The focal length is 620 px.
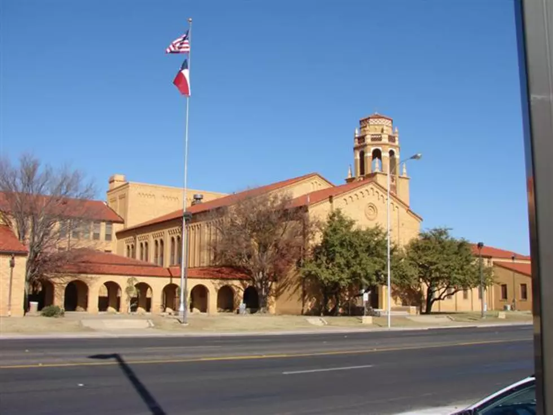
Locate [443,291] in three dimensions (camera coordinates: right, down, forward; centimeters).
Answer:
(1662, 832, 6203)

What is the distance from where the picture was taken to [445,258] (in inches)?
2195

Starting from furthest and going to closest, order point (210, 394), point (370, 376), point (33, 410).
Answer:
point (370, 376)
point (210, 394)
point (33, 410)

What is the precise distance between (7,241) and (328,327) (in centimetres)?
2119

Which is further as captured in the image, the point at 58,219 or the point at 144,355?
the point at 58,219

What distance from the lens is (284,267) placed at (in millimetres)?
53000

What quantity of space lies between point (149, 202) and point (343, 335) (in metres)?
51.5

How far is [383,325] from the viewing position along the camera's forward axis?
4397cm

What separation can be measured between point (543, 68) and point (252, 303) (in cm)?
5839

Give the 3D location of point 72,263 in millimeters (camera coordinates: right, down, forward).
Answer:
(-15325, 4239, 46750)

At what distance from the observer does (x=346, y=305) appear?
54188mm

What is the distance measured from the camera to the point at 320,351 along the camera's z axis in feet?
69.3

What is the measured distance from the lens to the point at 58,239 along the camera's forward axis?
45000 mm

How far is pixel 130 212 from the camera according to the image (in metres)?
77.9

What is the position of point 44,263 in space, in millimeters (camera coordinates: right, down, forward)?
(-16483, 3975, 44281)

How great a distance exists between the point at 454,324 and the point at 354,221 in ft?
38.8

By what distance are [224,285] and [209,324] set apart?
1645 centimetres

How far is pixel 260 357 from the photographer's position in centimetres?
1859

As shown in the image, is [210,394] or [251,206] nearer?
[210,394]

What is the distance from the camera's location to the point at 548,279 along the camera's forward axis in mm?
1818

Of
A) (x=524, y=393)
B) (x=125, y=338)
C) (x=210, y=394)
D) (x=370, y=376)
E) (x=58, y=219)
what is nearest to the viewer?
(x=524, y=393)

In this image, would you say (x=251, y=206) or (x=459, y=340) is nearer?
(x=459, y=340)

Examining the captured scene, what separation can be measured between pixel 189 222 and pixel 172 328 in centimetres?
2868
